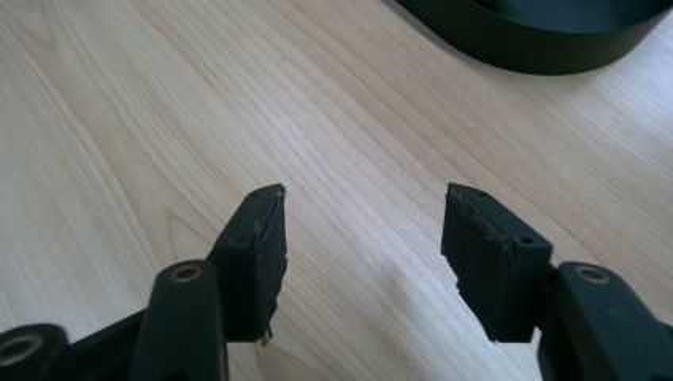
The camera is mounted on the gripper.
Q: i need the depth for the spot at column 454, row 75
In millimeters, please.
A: Maybe 192 millimeters.
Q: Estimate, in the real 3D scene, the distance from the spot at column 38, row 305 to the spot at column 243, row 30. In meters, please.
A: It comes to 0.175 meters.
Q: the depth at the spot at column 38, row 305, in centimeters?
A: It's about 15.1 centimeters away.
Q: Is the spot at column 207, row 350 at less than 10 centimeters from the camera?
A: Yes.
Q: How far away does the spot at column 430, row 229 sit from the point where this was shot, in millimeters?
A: I'd say 159 millimeters.
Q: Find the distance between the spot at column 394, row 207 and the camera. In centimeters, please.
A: That's 16.3 centimeters.
